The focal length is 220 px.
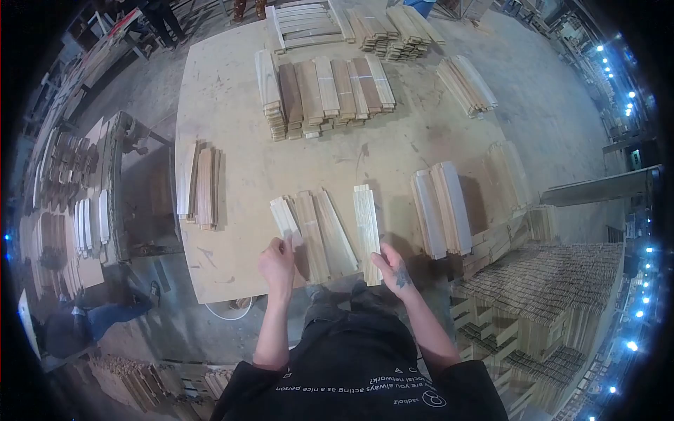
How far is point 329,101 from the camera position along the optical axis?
20.50 inches

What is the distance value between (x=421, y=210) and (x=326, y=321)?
41.5 cm

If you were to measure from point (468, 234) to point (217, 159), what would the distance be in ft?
2.398

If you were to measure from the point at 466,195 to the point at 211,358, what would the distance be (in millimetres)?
1874

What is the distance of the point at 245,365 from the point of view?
1.128 ft

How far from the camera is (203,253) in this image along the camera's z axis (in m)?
0.540

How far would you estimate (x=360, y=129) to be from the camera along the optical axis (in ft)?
1.965

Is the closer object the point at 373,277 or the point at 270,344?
the point at 270,344

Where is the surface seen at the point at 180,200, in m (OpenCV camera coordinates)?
(-0.454, -0.059, 0.507)

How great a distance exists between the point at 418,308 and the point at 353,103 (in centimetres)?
54.9

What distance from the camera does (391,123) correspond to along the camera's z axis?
1.987 ft

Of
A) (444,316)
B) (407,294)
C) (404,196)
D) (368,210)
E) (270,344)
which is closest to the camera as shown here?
(270,344)

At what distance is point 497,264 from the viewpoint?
1.255m

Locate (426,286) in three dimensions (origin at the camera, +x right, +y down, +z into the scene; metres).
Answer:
(0.623, 0.459, 1.365)

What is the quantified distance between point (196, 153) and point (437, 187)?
696mm

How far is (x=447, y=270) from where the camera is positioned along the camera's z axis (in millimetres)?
1326

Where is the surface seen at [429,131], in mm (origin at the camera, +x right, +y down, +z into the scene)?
(299, -287, 611)

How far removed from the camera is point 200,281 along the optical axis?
530 millimetres

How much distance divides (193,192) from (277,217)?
0.887 feet

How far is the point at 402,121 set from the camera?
1.999ft

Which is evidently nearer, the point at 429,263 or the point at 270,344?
the point at 270,344

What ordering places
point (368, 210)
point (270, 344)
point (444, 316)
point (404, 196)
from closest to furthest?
point (270, 344) < point (368, 210) < point (404, 196) < point (444, 316)

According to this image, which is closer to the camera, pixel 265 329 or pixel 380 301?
pixel 265 329
